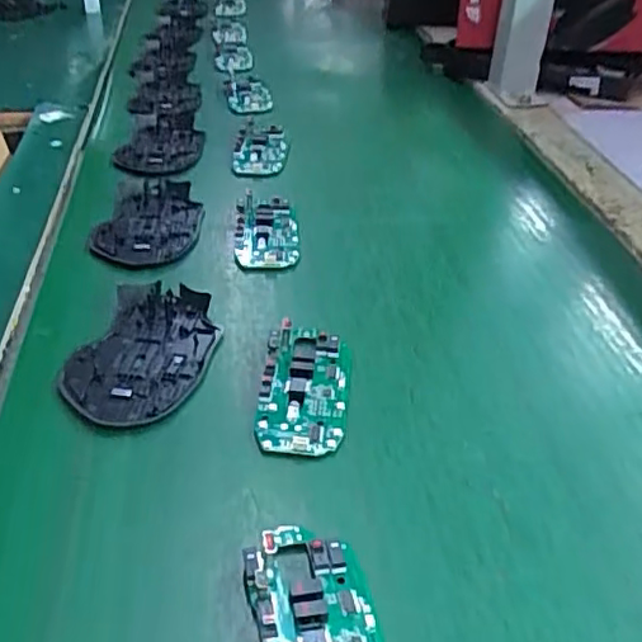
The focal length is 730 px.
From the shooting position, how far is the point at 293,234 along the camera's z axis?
1.660 feet

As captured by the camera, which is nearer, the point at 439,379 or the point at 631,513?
the point at 631,513

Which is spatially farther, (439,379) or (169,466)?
(439,379)

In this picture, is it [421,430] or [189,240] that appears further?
[189,240]

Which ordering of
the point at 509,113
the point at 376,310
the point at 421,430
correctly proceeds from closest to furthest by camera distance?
the point at 421,430 < the point at 376,310 < the point at 509,113

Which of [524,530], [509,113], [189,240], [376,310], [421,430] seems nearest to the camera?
[524,530]

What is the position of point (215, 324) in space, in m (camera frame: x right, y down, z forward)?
(-0.063, 0.002, 0.425)

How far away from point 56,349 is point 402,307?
0.205 meters

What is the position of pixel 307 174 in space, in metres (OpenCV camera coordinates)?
(-0.012, -0.117, 0.588)

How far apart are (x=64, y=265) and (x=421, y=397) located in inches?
9.53

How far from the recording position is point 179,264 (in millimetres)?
467

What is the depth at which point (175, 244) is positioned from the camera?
1.597ft

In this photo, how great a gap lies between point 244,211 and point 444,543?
28.5 centimetres

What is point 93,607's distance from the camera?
283 mm

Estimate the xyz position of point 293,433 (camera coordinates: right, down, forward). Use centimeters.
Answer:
(-1.4, 5.5, 35.8)

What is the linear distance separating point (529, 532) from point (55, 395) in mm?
239

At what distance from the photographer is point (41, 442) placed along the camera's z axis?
1.150 feet

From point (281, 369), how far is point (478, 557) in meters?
0.138

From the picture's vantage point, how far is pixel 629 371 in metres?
0.410

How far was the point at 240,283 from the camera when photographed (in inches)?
18.20

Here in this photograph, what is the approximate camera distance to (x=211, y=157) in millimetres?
582

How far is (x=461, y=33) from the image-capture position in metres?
0.748

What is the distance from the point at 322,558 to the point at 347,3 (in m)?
0.725
